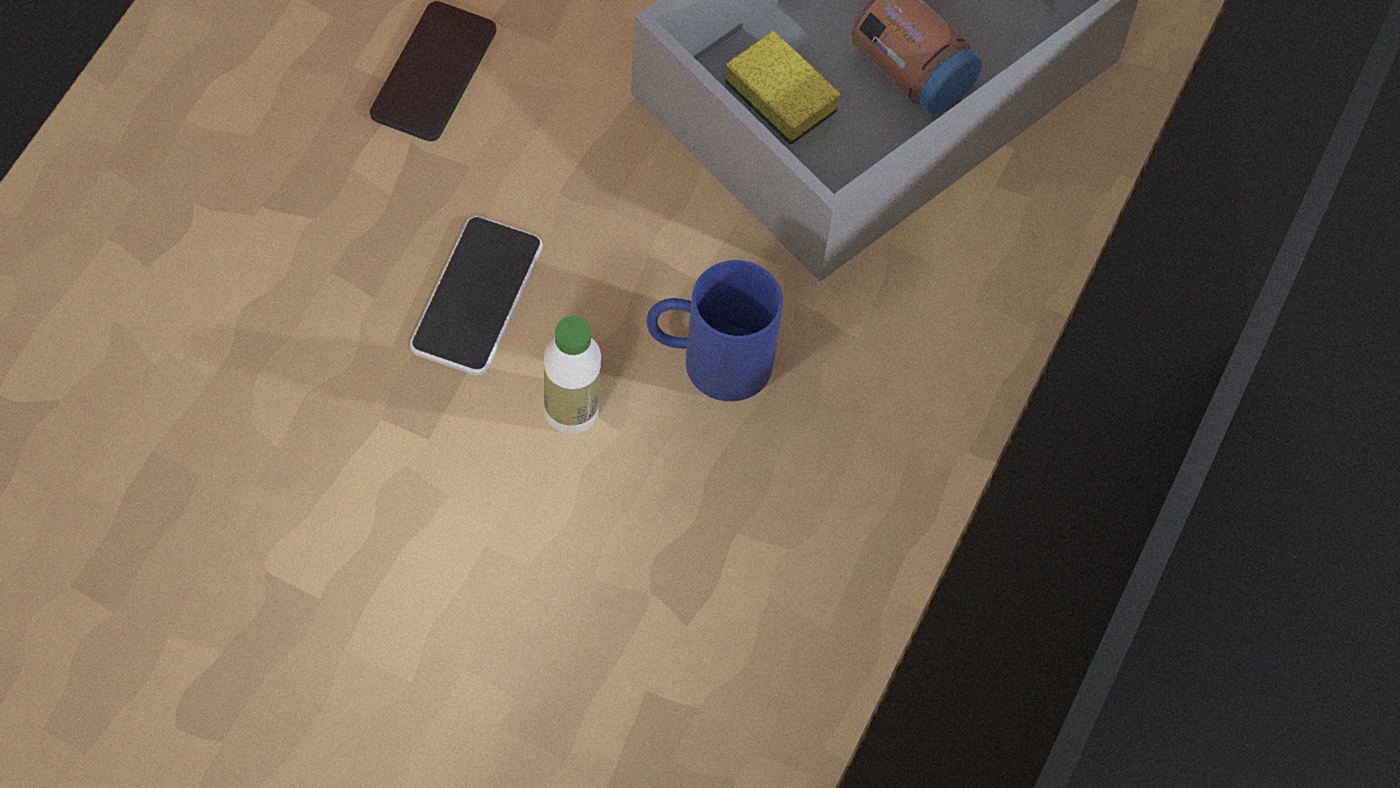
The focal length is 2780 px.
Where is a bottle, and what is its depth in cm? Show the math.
Pixel: (572, 377)
Endpoints: (544, 374), (599, 374)
Size in the image = 599 - 544 = 55 px
Actual size ≈ 4.6 cm
Depth = focal length * actual size / size in the image = 2780 * 4.6 / 55 = 232.5 cm
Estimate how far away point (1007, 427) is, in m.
2.413
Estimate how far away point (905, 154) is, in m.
2.398
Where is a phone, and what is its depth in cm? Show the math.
Pixel: (433, 71)
Endpoints: (401, 53), (465, 88)
Size in the image = sqrt((465 - 401)^2 + (88 - 53)^2) = 73 px
Actual size ≈ 6.9 cm
Depth = focal length * actual size / size in the image = 2780 * 6.9 / 73 = 262.8 cm
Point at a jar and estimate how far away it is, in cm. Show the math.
Pixel: (917, 52)
Endpoints: (889, 78), (942, 20)
Size in the image = sqrt((942 - 889)^2 + (78 - 20)^2) = 79 px
Actual size ≈ 7.1 cm
Depth = focal length * actual size / size in the image = 2780 * 7.1 / 79 = 249.8 cm
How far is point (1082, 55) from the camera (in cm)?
252.3
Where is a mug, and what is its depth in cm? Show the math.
Pixel: (733, 312)
Endpoints: (686, 365), (778, 285)
Size in the image = sqrt((778 - 686)^2 + (365 - 285)^2) = 122 px
Actual size ≈ 10.8 cm
Depth = focal length * actual size / size in the image = 2780 * 10.8 / 122 = 246.1 cm
